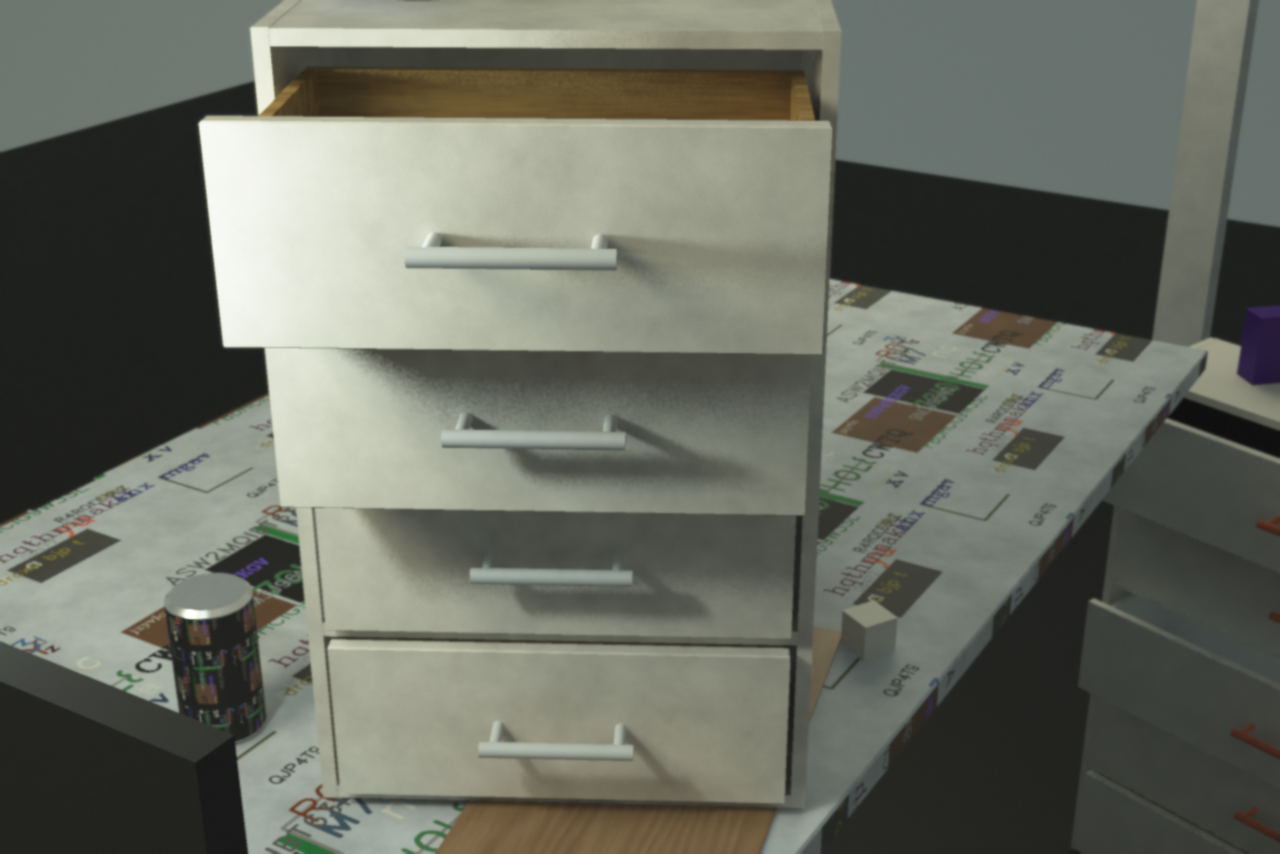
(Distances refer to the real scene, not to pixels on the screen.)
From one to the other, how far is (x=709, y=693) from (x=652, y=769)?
0.077 m

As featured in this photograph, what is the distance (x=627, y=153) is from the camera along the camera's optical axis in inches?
34.24

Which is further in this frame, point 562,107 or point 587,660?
point 587,660

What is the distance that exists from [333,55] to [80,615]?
591mm

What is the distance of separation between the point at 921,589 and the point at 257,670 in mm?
596

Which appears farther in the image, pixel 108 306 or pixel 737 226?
pixel 108 306

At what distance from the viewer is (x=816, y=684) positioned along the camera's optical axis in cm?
139.5

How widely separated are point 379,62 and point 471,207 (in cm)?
41.6

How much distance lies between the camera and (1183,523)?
212.9 centimetres

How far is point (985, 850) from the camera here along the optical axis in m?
2.536

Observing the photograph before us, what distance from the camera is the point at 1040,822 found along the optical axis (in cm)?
259.6

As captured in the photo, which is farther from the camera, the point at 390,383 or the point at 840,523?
the point at 840,523

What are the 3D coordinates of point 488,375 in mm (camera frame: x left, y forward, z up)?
(90, 1011, 31)

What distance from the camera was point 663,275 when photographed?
896 millimetres

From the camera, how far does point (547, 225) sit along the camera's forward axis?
0.887 metres

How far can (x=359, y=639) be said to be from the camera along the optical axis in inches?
49.32

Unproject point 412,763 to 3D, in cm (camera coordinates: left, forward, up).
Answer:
(16.4, 122.9, -24.3)
